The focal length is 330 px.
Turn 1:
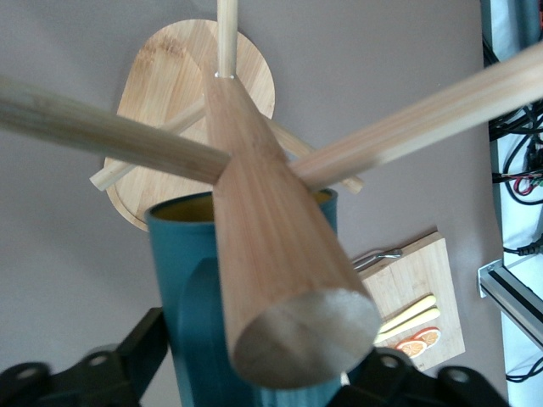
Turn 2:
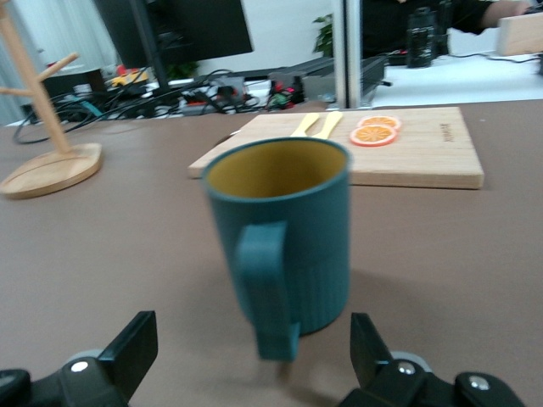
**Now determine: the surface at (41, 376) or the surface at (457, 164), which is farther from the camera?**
The surface at (457, 164)

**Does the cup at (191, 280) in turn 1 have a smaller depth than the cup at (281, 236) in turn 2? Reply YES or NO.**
YES

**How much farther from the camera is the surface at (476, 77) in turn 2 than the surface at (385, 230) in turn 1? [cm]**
31.5 centimeters

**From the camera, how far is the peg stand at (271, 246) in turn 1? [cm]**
5.4 centimeters

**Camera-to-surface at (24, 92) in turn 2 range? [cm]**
53.5 centimeters

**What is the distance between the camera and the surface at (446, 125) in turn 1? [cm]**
6.7 centimeters

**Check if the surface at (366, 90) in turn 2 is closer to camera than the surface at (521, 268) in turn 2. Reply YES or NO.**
NO

